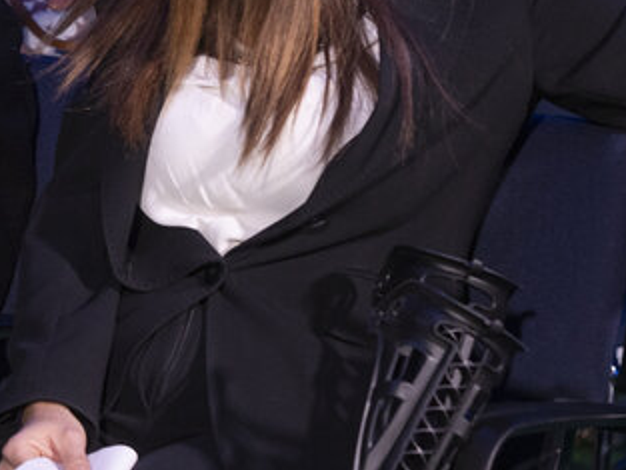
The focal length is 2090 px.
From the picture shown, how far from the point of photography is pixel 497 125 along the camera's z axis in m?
2.69

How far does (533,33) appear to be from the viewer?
8.95ft

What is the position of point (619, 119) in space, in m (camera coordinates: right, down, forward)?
(0.39, -0.15, 2.73)

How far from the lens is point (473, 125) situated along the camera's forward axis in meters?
2.67

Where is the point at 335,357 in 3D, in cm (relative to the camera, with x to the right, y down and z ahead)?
(3, 15, 258)

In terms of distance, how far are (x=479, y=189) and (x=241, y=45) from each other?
36cm

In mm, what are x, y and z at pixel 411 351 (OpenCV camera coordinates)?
(98, 116, 2127)

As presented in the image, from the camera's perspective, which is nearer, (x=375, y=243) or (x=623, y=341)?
(x=375, y=243)

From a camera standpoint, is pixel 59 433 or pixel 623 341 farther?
pixel 623 341

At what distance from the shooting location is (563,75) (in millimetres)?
2719

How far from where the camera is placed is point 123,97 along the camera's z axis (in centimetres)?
268

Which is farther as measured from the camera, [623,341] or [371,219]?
[623,341]

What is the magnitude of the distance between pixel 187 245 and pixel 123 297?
0.12 m

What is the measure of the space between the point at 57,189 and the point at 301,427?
1.68 ft

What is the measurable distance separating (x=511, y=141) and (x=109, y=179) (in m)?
0.52

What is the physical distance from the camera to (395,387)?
6.97 ft

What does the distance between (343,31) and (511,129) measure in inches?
10.1

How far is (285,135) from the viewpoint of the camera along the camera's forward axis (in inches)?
103

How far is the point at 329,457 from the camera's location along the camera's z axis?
8.29ft

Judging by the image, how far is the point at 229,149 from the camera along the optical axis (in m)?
2.62

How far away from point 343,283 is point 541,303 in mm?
293
